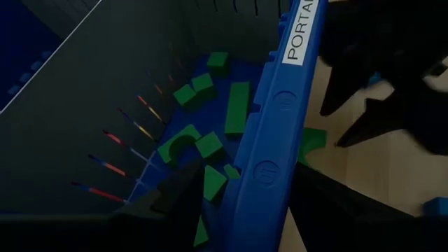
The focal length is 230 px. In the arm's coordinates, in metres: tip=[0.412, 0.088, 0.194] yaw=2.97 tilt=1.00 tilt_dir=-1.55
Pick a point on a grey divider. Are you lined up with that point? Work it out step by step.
Grey divider: pixel (89, 81)
Going straight down, the gripper lands at: (283, 238)
Gap right in the picture ≈ -0.144 m
Gap up in the picture ≈ 0.111 m
Picture right, in the arm's axes = (cos(yaw), sin(yaw)) = (cos(2.97), sin(2.97)) = (-0.985, 0.171)
Picture up, in the arm's axes = (-sin(yaw), cos(yaw)) = (-0.171, -0.985)
Move = gap right × picture right + gap up × picture up = -0.144 × (-0.985, 0.171) + 0.111 × (-0.171, -0.985) = (0.123, -0.134) m
Target = tip + move = (0.412, 0.088) + (0.123, -0.134) = (0.535, -0.046) m
Distance to move = √(0.123² + (-0.134)²) = 0.182 m
Lined up (within 0.02 m)? 0.182 ≥ 0.02, so no
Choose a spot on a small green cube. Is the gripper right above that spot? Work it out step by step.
Small green cube: pixel (218, 63)
Going straight down, the gripper lands at: (283, 238)
Gap right in the picture ≈ -0.049 m
Gap up in the picture ≈ 0.213 m
Picture right, in the arm's axes = (cos(yaw), sin(yaw)) = (cos(2.97), sin(2.97)) = (-0.985, 0.171)
Picture up, in the arm's axes = (-sin(yaw), cos(yaw)) = (-0.171, -0.985)
Move = gap right × picture right + gap up × picture up = -0.049 × (-0.985, 0.171) + 0.213 × (-0.171, -0.985) = (0.012, -0.218) m
Target = tip + move = (0.412, 0.088) + (0.012, -0.218) = (0.424, -0.130) m
Distance to move = √(0.012² + (-0.218)²) = 0.218 m
Lined up (within 0.02 m)? 0.218 ≥ 0.02, so no
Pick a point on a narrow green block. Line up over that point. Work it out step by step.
Narrow green block: pixel (240, 88)
Going straight down, the gripper lands at: (283, 238)
Gap right in the picture ≈ -0.023 m
Gap up in the picture ≈ 0.170 m
Picture right, in the arm's axes = (cos(yaw), sin(yaw)) = (cos(2.97), sin(2.97)) = (-0.985, 0.171)
Picture up, in the arm's axes = (-sin(yaw), cos(yaw)) = (-0.171, -0.985)
Move = gap right × picture right + gap up × picture up = -0.023 × (-0.985, 0.171) + 0.170 × (-0.171, -0.985) = (-0.006, -0.171) m
Target = tip + move = (0.412, 0.088) + (-0.006, -0.171) = (0.406, -0.083) m
Distance to move = √((-0.006)² + (-0.171)²) = 0.171 m
Lined up before the move (within 0.02 m)? 0.171 ≥ 0.02, so no
